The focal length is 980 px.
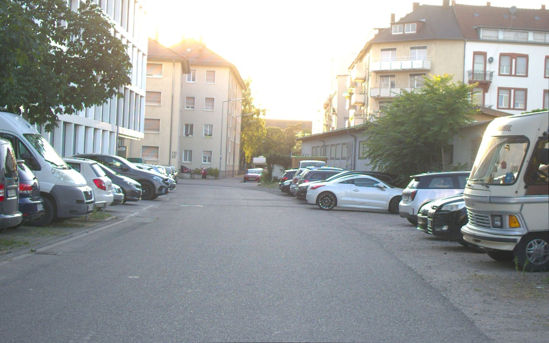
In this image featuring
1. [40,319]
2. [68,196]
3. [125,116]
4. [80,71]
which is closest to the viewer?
[40,319]

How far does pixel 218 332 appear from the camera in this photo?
901 cm

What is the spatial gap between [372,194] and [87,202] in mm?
15809

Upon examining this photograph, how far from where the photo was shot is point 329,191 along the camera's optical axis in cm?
3519

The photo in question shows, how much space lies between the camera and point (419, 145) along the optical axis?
3785cm

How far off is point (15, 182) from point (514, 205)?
824cm

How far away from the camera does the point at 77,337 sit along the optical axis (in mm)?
8641

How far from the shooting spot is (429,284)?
13027 mm

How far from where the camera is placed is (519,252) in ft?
48.3

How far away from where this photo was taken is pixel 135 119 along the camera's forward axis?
238 ft

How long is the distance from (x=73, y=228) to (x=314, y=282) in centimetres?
948

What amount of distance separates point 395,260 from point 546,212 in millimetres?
2716

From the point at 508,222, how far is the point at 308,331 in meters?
6.79

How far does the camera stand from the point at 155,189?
39565 millimetres

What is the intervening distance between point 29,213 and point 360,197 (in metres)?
19.3

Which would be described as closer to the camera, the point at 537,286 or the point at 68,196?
the point at 537,286

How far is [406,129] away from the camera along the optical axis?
38529 mm

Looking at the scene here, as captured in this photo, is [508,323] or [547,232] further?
[547,232]

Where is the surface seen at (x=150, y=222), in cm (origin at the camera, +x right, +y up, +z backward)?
(-309, -138, -2486)

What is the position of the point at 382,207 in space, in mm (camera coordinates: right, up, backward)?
(3937, -1408, -35170)

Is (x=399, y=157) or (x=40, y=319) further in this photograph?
(x=399, y=157)

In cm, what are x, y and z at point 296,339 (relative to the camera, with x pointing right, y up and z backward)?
(22, -152, -876)

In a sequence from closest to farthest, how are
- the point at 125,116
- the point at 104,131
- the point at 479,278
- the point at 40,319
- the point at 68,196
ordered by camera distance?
the point at 40,319
the point at 479,278
the point at 68,196
the point at 104,131
the point at 125,116
